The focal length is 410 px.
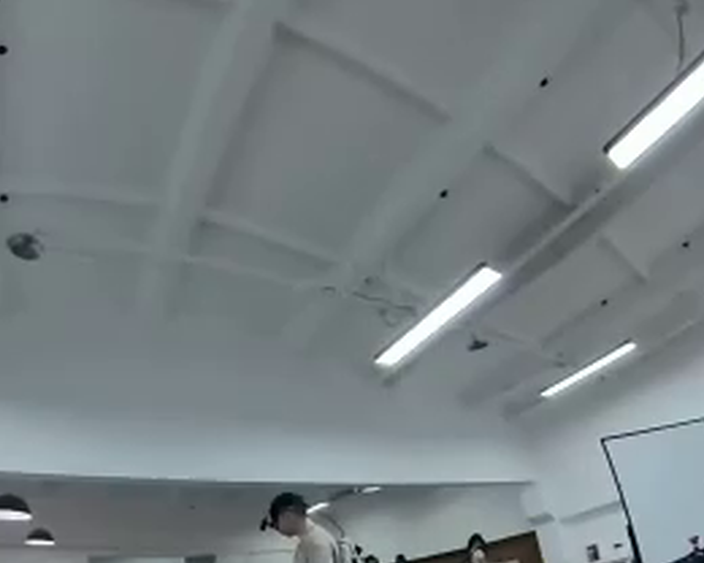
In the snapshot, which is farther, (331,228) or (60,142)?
(331,228)

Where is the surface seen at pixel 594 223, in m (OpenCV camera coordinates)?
(2.002, -0.564, 3.359)

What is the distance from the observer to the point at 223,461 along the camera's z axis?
10.830 feet

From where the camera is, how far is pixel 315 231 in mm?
3454

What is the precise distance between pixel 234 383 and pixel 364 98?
276.1cm

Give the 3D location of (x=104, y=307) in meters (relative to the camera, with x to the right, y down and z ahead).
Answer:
(-2.333, 0.133, 3.483)

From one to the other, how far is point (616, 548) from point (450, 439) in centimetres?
275.9

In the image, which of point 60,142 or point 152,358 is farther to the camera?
point 152,358

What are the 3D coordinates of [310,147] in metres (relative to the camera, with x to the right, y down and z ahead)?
(-0.276, -0.947, 2.950)

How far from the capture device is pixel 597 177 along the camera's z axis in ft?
10.972

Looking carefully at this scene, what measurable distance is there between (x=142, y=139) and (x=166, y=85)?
40.9cm

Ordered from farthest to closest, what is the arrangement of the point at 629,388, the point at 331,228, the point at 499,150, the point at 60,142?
the point at 629,388 → the point at 331,228 → the point at 499,150 → the point at 60,142

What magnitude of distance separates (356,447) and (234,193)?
287.6 centimetres

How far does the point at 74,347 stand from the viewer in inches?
124.93

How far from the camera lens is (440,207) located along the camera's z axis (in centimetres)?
340.5

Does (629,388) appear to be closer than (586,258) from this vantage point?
No

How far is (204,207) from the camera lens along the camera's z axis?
10.127ft

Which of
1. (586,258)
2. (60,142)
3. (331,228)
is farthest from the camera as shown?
(586,258)

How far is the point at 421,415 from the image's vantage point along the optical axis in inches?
197.01

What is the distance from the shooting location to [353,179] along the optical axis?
318.2 cm

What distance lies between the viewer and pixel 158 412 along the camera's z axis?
324.5 cm

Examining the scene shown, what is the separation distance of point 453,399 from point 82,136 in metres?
5.148

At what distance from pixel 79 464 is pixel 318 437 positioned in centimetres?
237.2
